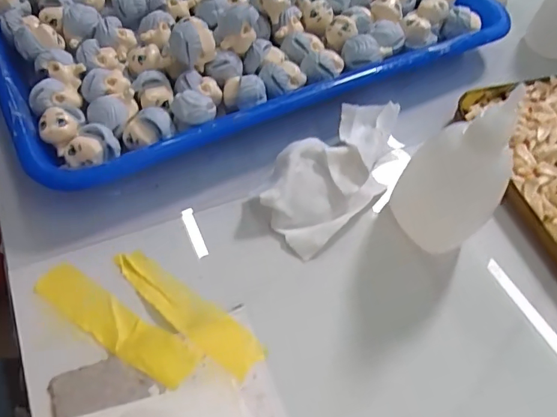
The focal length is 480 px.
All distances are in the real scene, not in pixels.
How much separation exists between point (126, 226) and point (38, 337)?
6.8 cm

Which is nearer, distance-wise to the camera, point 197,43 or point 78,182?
point 78,182

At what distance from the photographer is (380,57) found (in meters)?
0.304

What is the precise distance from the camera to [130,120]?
249 millimetres

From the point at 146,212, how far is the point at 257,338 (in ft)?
0.289

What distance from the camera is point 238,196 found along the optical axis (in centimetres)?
26.5

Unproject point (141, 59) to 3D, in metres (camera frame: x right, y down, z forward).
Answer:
(-0.079, -0.087, 0.268)

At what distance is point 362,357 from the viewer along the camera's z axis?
0.227 m

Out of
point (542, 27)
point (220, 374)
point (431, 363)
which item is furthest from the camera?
point (542, 27)

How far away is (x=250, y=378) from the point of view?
0.679 ft

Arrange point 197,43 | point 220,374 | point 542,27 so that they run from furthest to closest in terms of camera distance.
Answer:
point 542,27 → point 197,43 → point 220,374

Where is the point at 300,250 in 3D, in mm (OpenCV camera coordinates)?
(10, 21, 247)

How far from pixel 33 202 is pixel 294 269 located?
0.437ft

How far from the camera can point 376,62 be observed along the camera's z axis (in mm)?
297

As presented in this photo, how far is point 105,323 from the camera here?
8.31 inches

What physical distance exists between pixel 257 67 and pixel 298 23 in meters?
0.055

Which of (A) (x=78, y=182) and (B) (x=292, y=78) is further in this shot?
(B) (x=292, y=78)

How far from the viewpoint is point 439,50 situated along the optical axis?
0.315 meters

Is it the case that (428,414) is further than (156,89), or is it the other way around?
(156,89)

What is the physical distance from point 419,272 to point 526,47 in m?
0.224

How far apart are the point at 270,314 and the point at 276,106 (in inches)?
4.40

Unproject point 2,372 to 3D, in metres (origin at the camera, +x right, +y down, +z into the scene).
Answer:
(-0.201, 0.120, 0.330)

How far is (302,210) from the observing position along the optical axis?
0.255m
